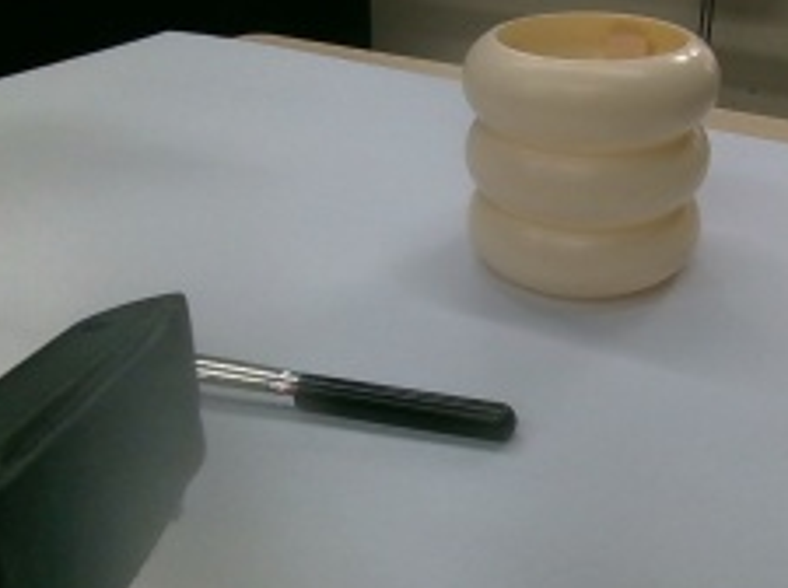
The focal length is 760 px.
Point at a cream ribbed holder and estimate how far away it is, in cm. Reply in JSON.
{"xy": [590, 85], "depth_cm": 26.8}
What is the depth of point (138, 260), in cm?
34.8
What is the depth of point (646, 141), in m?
0.278
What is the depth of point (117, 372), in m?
0.070
